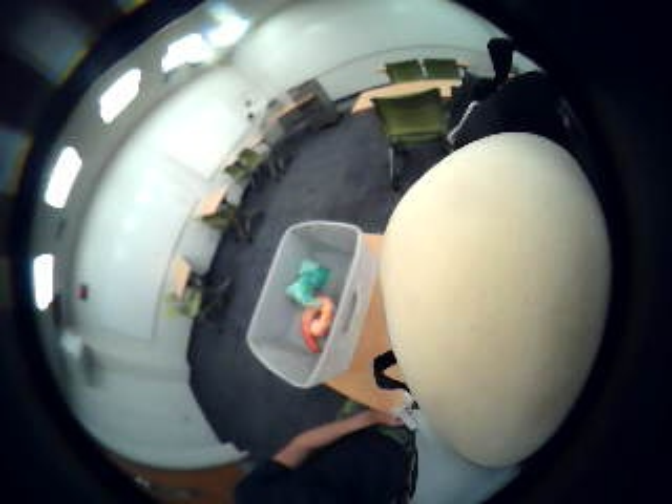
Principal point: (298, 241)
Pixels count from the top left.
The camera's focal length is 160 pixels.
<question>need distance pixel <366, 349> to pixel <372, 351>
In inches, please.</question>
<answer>0.6 inches</answer>
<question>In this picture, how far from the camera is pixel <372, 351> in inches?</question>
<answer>12.6 inches</answer>
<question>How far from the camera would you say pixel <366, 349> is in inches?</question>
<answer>13.0 inches</answer>
